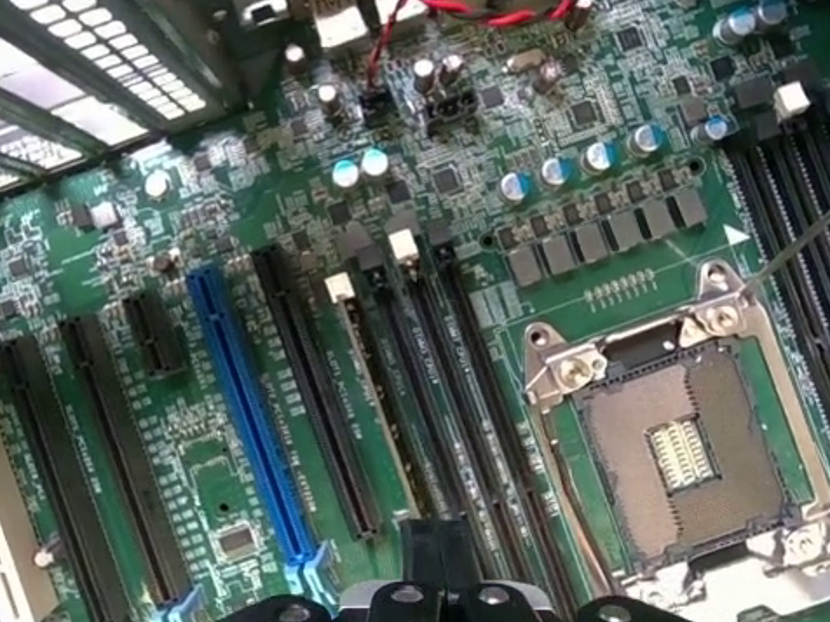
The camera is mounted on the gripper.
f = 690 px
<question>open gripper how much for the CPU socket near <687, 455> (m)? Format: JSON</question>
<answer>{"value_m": 0.078}</answer>
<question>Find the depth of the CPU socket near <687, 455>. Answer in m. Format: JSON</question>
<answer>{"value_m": 0.205}</answer>
